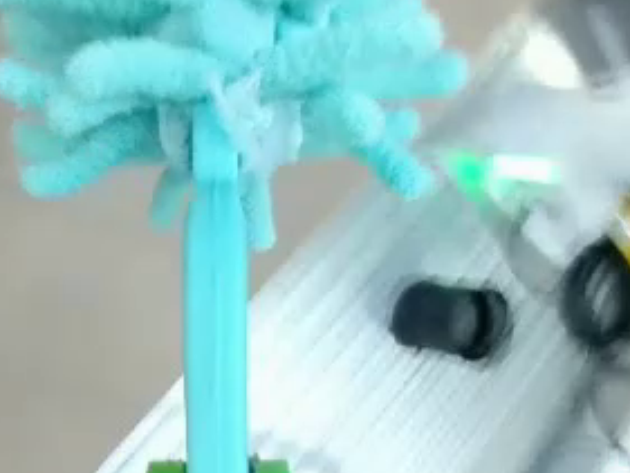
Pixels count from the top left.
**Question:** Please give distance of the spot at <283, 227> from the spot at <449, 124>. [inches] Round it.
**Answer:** approximately 13 in

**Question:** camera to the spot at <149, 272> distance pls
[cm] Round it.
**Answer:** approximately 56 cm

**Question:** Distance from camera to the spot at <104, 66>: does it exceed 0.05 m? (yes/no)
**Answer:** yes

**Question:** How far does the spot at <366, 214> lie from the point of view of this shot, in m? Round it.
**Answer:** approximately 0.83 m

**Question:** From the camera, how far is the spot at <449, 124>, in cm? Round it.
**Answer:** approximately 88 cm

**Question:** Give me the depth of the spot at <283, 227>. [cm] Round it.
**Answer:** approximately 61 cm

